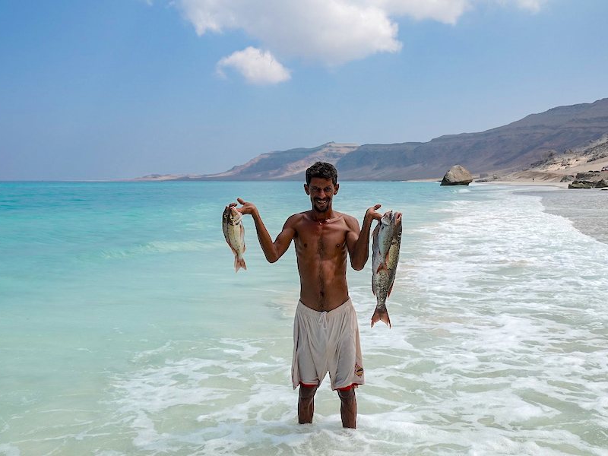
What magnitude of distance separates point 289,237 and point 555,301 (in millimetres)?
5452

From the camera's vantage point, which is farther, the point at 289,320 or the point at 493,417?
the point at 289,320

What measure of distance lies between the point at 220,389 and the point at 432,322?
300cm

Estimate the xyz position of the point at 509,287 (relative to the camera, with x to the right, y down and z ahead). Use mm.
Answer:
(3277, 953, 8299)

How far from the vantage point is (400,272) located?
32.6 ft

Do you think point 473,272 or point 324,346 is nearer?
point 324,346

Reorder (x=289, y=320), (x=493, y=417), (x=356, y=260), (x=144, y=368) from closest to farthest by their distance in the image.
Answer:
1. (x=356, y=260)
2. (x=493, y=417)
3. (x=144, y=368)
4. (x=289, y=320)

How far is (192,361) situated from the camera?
18.0 ft

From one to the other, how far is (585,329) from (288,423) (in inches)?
155

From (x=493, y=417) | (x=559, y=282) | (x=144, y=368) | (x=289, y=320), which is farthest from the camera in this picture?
(x=559, y=282)

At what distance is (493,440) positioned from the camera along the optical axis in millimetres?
3720

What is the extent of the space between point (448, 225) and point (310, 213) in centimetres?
1633

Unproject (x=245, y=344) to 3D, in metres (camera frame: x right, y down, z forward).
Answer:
(-0.68, 1.36, 5.99)

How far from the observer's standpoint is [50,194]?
2672 inches

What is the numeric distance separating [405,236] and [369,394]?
38.3ft

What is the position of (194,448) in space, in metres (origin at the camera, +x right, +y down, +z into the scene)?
(-0.79, 1.59, 3.70)

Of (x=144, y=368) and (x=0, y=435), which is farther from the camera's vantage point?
(x=144, y=368)

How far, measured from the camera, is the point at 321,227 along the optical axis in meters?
3.37

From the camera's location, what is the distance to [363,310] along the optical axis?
284 inches

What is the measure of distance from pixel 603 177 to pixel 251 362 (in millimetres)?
50649

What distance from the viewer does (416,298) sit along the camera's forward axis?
25.6 ft

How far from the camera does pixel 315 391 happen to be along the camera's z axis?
356 centimetres

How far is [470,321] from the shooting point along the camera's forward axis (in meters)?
6.51
